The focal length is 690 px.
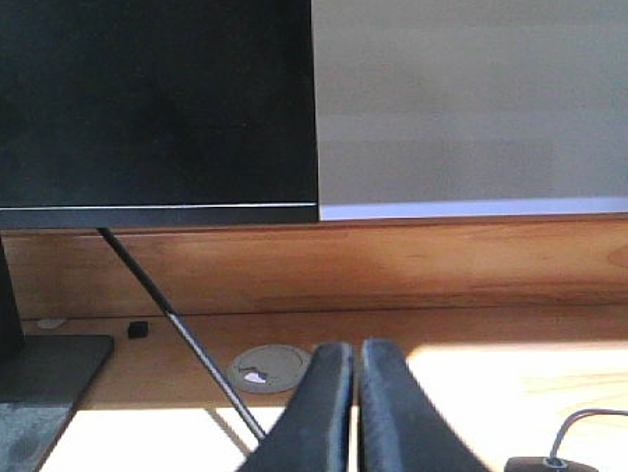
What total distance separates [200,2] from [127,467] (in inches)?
11.30

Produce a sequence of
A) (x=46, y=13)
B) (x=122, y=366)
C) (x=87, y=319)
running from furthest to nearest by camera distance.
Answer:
(x=87, y=319), (x=122, y=366), (x=46, y=13)

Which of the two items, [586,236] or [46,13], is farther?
[586,236]

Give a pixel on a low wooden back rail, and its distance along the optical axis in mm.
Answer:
(535, 257), 602 mm

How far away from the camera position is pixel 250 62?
376 mm

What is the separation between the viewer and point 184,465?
1.472ft

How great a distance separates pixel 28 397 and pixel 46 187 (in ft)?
0.614

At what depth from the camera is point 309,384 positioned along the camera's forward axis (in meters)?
0.100

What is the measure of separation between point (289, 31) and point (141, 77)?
0.085 metres

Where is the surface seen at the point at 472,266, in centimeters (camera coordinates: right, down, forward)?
(14.2, 2.7, 60.8)

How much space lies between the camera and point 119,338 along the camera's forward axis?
0.594 metres

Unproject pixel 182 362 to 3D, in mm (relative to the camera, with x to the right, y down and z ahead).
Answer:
(-104, 100, 559)

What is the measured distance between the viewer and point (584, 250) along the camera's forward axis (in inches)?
23.56

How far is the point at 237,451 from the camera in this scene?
460 millimetres

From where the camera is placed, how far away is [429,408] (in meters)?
0.093

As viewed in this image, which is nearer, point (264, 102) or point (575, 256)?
point (264, 102)

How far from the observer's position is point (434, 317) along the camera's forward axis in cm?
60.6

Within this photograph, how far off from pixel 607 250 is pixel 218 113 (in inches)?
15.18
